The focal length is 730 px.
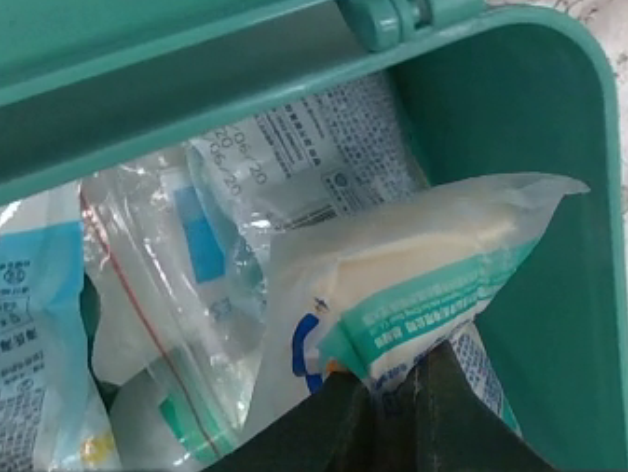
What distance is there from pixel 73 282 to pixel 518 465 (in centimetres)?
12.9

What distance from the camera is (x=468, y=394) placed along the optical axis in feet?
0.329

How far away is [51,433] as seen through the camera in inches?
7.07

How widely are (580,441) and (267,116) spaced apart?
0.125 metres

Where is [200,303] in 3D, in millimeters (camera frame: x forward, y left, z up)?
(179, 26, -16)

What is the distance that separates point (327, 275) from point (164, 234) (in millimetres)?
64

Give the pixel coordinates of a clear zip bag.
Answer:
[157, 237]

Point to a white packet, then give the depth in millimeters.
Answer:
(427, 243), 125 millimeters

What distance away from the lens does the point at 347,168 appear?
17.3cm

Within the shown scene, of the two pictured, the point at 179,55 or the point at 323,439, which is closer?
the point at 323,439

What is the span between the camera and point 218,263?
17.5 cm

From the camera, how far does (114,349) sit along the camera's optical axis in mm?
202

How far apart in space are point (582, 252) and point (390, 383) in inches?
2.69

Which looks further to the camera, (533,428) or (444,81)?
(533,428)

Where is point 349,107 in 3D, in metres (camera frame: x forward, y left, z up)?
(0.181, -0.009, 0.031)

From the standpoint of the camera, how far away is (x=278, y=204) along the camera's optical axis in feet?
0.537

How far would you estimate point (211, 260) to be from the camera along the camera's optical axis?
0.575 feet

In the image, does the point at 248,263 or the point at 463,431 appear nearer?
the point at 463,431

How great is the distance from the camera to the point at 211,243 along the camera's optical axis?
174 mm
